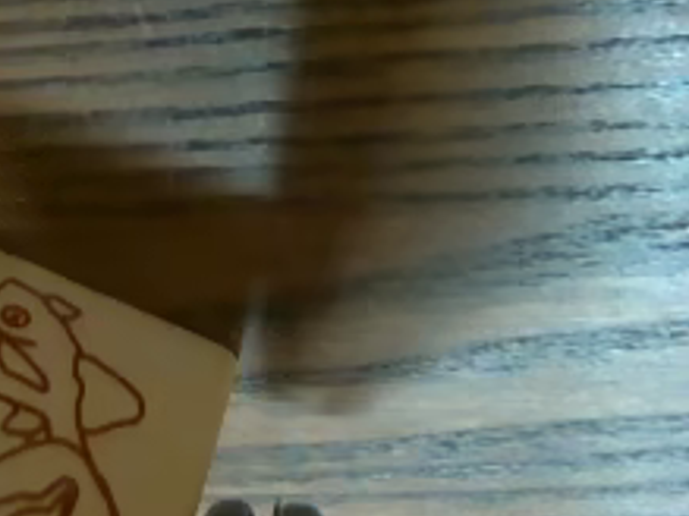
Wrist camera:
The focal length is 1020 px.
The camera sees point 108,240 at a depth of 0.092 meters.
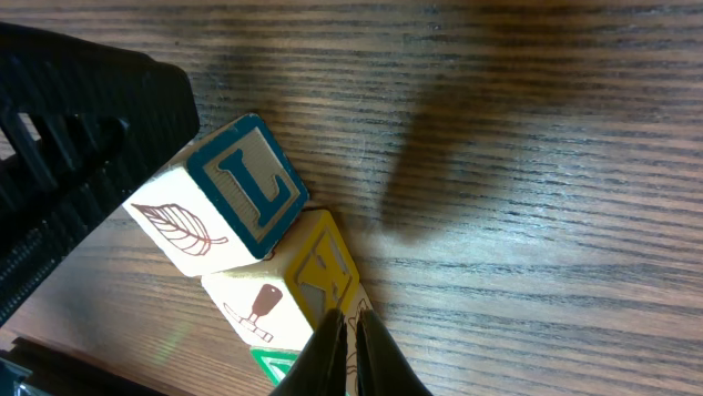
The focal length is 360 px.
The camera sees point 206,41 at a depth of 0.091 meters.
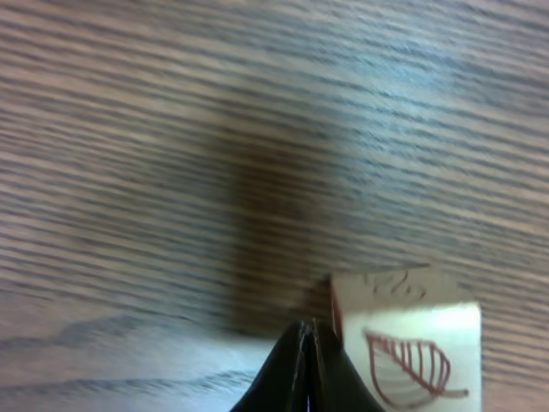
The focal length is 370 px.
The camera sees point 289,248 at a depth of 0.107 meters.
